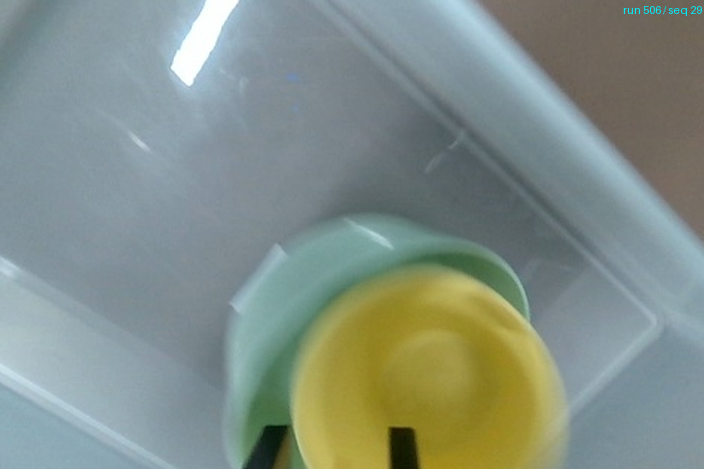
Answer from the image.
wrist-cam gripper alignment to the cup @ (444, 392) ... right by 0.032 m, up by 0.014 m
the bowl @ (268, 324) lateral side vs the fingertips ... left
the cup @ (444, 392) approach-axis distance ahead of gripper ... 0.018 m
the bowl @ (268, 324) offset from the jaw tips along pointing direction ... 0.024 m
